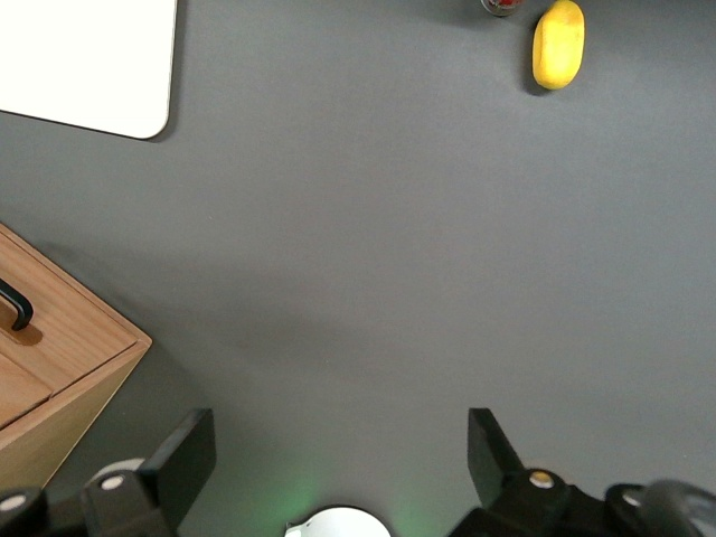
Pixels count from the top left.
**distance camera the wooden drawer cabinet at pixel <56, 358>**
approx. 46.5 centimeters

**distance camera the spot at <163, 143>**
approx. 52.7 centimeters

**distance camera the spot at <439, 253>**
approx. 54.3 centimeters

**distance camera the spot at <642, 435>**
approx. 59.1 centimeters

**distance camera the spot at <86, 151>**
approx. 53.4 centimeters

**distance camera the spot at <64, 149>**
approx. 53.5 centimeters

